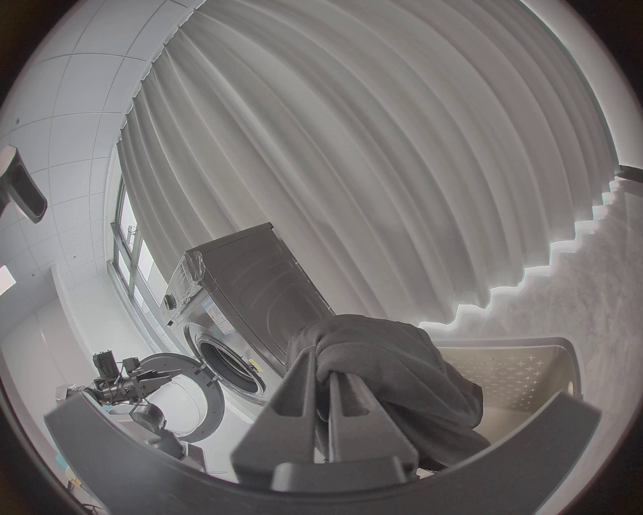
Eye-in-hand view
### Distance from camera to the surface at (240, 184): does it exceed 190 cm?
No.

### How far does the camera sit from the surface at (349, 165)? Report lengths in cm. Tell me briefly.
From the viewpoint of this photo, the surface at (349, 165) is 59.8 cm away.

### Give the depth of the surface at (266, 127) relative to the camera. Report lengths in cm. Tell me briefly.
From where the picture was taken, the surface at (266, 127) is about 57.8 cm away.

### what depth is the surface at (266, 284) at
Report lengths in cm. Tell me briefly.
Along the camera's viewing axis, the surface at (266, 284) is 53.9 cm out.

